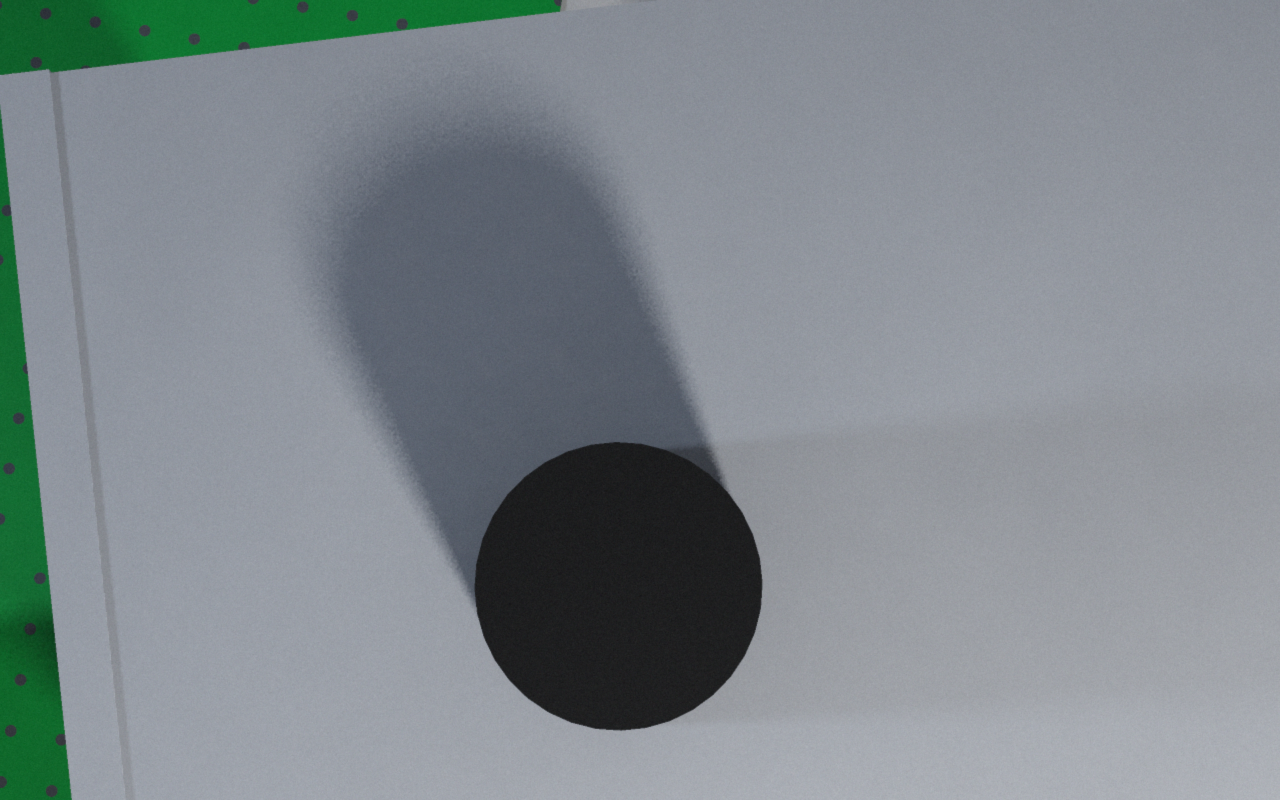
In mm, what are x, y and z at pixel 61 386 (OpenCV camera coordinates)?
(-99, -2, 506)

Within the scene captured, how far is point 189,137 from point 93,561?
0.07 metres

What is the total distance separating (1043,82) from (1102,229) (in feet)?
0.09

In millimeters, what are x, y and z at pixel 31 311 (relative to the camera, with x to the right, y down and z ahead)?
(-105, -15, 507)

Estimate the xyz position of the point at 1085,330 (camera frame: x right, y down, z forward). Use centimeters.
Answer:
(7.7, -1.2, 50.7)

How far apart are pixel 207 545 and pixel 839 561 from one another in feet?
0.35

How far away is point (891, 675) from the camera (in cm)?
50.2

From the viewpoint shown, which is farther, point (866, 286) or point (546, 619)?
point (866, 286)

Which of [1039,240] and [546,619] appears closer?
[546,619]

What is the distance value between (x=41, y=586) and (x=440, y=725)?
1.143 feet

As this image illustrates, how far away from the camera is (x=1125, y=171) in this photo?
1.672ft

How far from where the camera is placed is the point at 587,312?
0.51 m

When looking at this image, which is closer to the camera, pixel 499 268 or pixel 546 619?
pixel 546 619

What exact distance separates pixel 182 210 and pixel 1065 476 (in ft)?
0.52

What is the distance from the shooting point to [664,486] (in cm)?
47.6

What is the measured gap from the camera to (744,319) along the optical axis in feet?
1.66

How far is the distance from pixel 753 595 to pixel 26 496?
39.9 cm

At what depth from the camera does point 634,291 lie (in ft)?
1.67

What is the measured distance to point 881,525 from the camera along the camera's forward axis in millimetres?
504

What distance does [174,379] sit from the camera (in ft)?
1.66

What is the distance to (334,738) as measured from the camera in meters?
0.50
